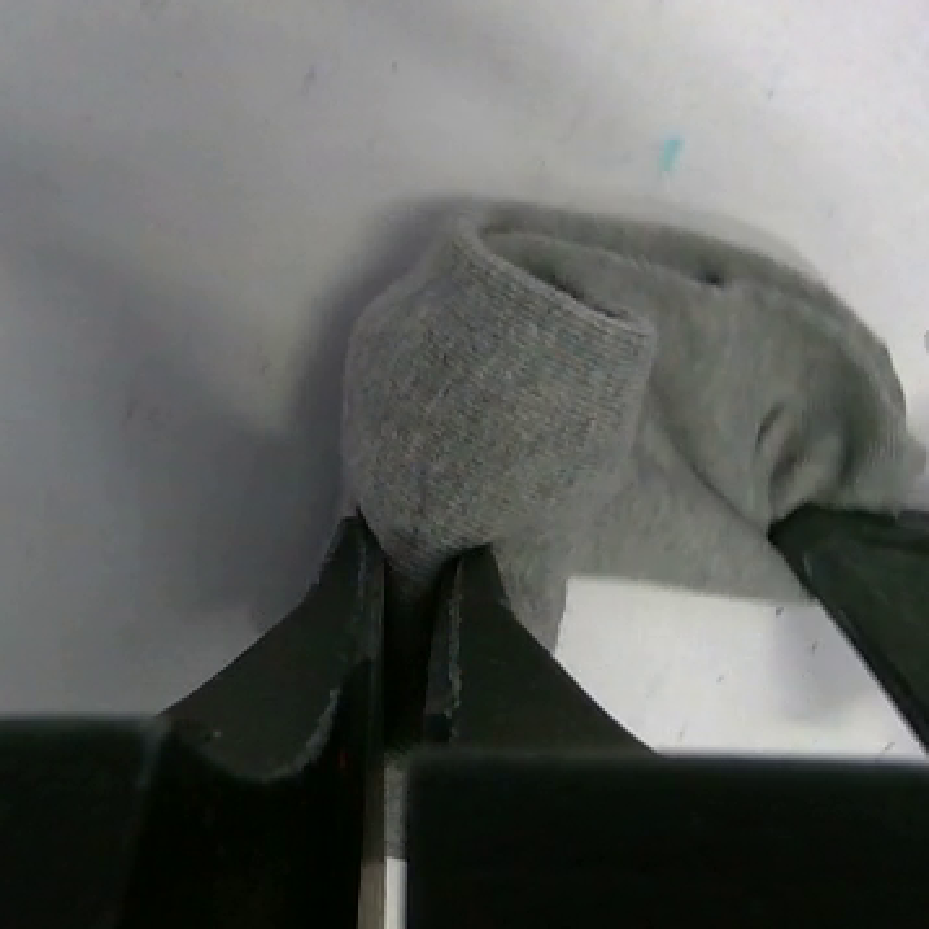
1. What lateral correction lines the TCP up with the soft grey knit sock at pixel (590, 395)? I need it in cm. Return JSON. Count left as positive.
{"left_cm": -2.2}
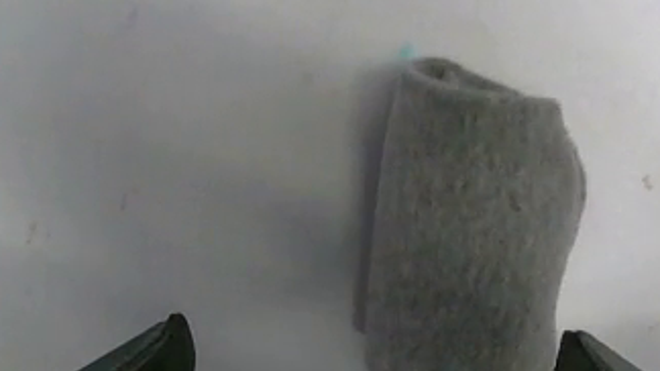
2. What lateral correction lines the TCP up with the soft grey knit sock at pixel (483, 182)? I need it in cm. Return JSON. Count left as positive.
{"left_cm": -2.3}
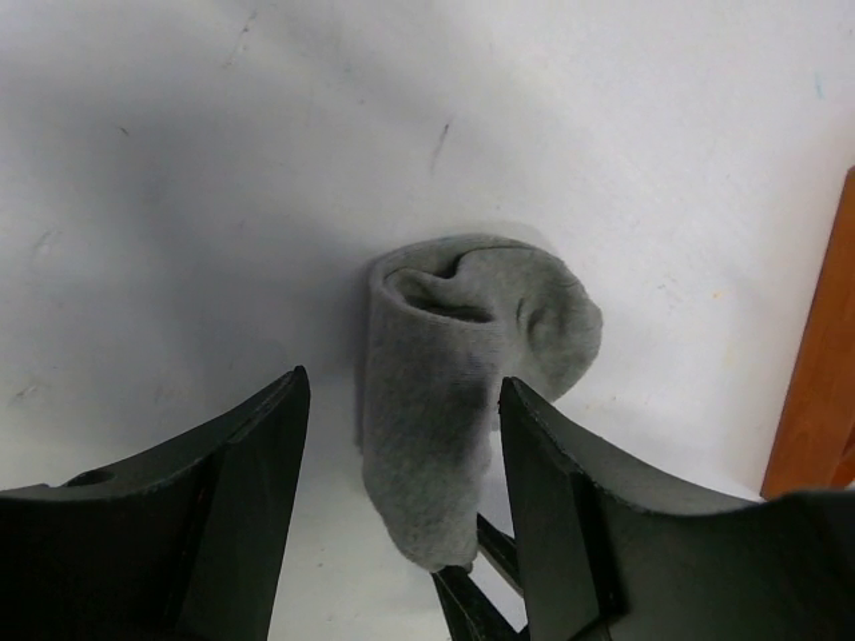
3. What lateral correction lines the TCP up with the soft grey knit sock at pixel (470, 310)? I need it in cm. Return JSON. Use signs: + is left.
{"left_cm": -2.0}
